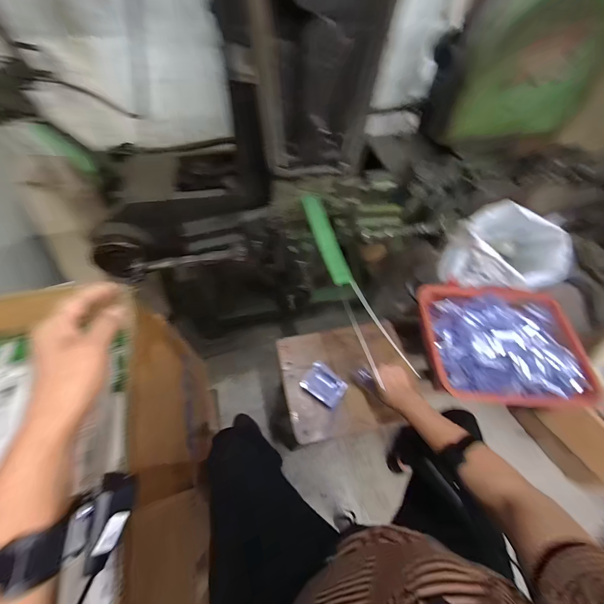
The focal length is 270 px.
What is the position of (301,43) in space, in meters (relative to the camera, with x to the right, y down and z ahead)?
(0.000, -0.365, 0.379)

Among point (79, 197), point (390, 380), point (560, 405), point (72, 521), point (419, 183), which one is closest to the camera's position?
point (72, 521)

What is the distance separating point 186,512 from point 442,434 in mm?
479

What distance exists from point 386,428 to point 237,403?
0.575m

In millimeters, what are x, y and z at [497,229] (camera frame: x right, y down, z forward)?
(774, -286, 1065)

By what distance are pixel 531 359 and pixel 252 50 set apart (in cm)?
106.4

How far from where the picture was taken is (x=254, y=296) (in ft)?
4.661

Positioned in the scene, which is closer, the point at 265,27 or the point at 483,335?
the point at 265,27

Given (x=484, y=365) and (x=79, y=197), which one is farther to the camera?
(x=79, y=197)

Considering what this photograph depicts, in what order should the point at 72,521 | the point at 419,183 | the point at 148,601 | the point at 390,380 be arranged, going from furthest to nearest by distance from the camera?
the point at 419,183
the point at 390,380
the point at 148,601
the point at 72,521

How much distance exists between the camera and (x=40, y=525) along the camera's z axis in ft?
0.640

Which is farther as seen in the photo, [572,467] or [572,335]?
[572,467]

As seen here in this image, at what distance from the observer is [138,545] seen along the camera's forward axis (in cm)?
32.8

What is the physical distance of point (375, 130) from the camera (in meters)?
1.284

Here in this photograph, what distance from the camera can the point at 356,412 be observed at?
2.020ft

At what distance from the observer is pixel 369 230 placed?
75.9 centimetres

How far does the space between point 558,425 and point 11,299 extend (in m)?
1.508

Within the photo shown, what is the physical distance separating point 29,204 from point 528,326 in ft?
5.699

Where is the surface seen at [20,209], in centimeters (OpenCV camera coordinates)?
(-97.2, -31.8, 92.8)

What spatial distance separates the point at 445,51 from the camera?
28.17 inches

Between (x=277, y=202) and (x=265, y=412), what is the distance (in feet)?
2.540

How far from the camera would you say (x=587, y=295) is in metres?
1.483

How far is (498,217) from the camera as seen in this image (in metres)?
1.029
